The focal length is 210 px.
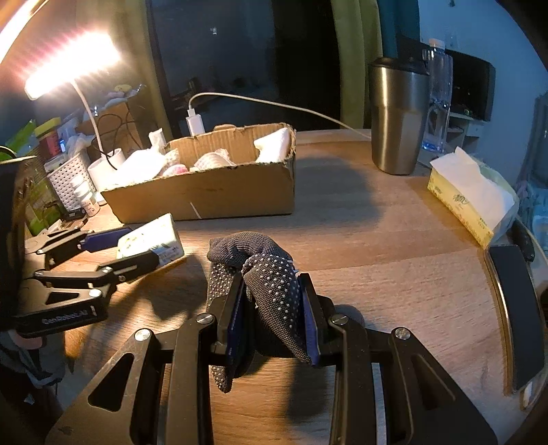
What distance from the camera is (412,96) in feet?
0.575

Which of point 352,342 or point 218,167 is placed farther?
point 218,167

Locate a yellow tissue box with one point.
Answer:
(466, 205)

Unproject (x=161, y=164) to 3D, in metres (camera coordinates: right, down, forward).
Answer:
(-0.140, -0.076, 0.236)

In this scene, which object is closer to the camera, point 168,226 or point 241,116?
point 168,226

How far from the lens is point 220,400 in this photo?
4.04 inches

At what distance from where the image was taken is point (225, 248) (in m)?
0.126

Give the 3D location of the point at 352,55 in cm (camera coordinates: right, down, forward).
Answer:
(30.1, -62.7, 55.5)

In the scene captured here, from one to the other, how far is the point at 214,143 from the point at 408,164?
28.6 cm

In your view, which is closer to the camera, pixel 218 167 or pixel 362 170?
pixel 218 167

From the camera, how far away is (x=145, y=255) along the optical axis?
5.71 inches

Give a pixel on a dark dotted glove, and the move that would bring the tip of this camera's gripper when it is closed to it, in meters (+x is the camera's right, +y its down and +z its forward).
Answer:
(263,270), offset (-0.005, -0.013, -0.025)

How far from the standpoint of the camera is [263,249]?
0.382 feet

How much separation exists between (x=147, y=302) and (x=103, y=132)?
0.406m

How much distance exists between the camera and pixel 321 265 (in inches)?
6.97

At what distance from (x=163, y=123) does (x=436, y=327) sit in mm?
664

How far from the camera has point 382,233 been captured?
192mm

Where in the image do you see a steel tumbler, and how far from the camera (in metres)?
(397, 116), 0.204 metres

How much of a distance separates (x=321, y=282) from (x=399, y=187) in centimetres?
17.8

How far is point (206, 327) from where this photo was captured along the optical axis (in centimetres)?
7.3
